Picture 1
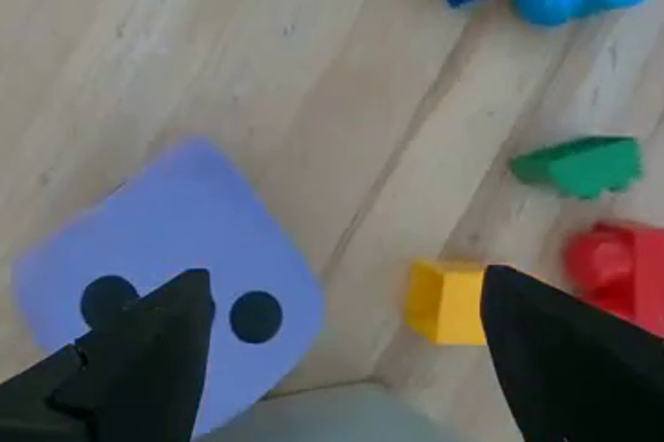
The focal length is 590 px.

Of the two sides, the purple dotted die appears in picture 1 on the left.
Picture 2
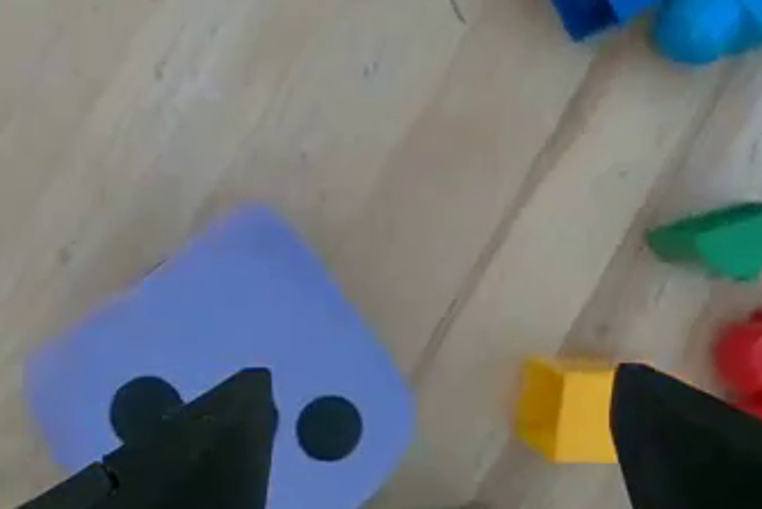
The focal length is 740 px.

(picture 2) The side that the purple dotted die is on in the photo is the left.
